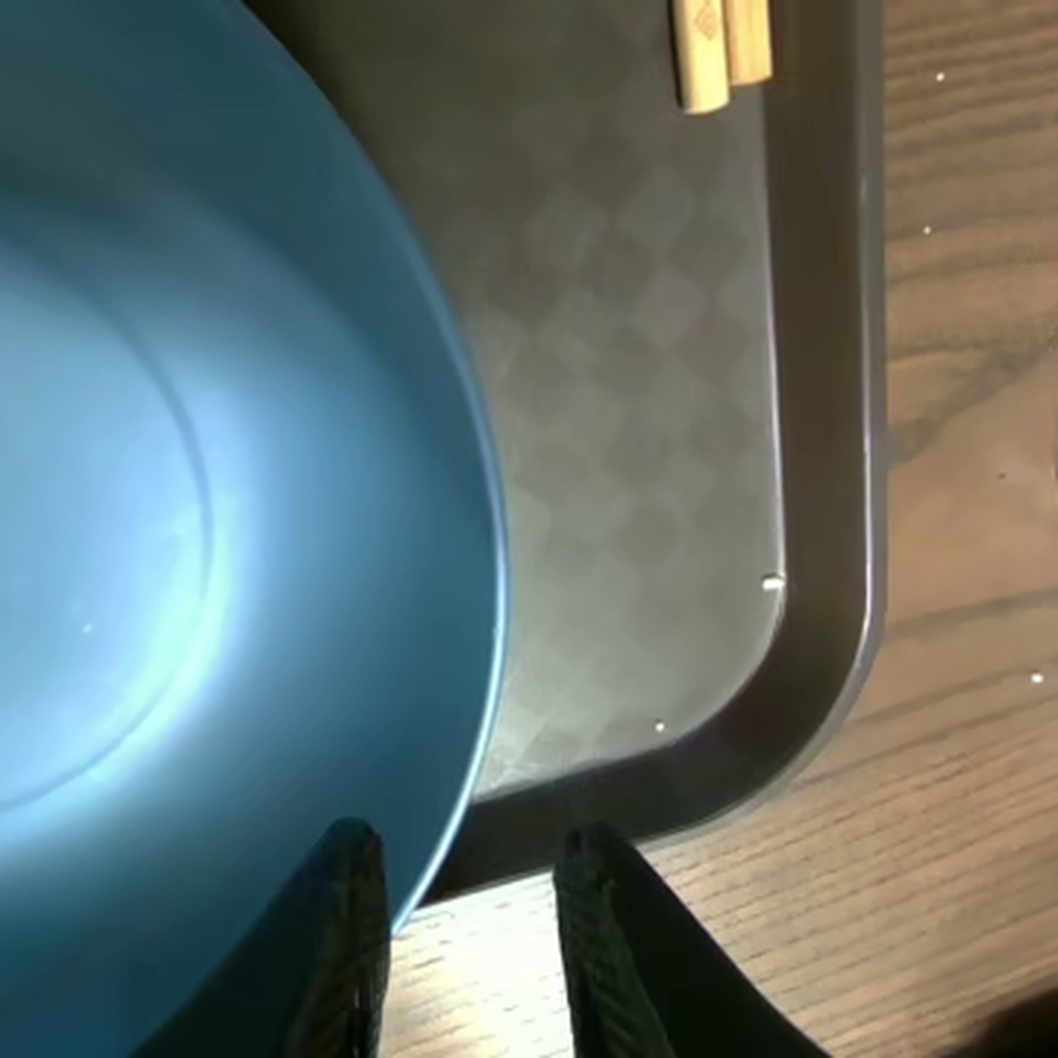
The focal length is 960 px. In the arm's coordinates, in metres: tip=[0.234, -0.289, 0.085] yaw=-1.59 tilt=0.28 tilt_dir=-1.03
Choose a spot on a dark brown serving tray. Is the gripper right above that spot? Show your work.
Dark brown serving tray: at (653, 236)
Where the gripper would land: (380, 665)
Error right in the image ≈ 0.057 m
Error up in the image ≈ 0.060 m
Image right, in the arm's axes = (cos(yaw), sin(yaw)) = (cos(-1.59), sin(-1.59)) = (-0.019, -1.000)
Image up, in the arm's axes = (-sin(yaw), cos(yaw)) = (1.000, -0.019)
Move = error right × image right + error up × image up = 0.057 × (-0.019, -1.000) + 0.060 × (1.000, -0.019) = (0.059, -0.058) m
New position = tip + move = (0.234, -0.289) + (0.059, -0.058) = (0.293, -0.347) m
Distance to move = √(0.059² + (-0.058)²) = 0.083 m
Lined up (within 0.02 m)? 0.083 ≥ 0.02, so no
